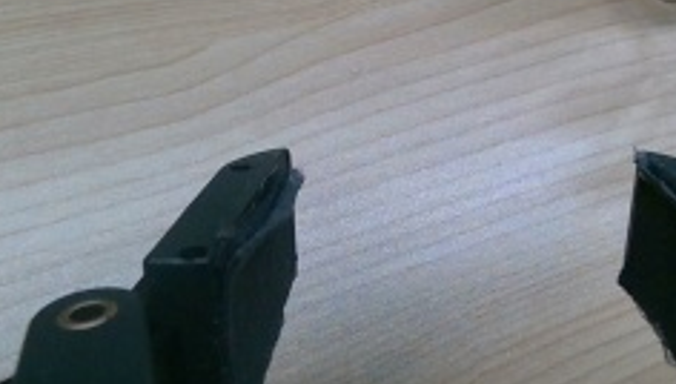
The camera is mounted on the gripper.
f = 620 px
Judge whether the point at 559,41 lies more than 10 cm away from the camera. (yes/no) Yes
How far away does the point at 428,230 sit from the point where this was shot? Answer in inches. It's 6.0 in away.
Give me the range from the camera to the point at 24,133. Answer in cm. That's 16.0 cm.
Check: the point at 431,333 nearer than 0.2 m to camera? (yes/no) Yes
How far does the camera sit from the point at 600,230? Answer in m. About 0.153 m from the camera.
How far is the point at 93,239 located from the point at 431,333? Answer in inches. Estimated: 3.1 in.
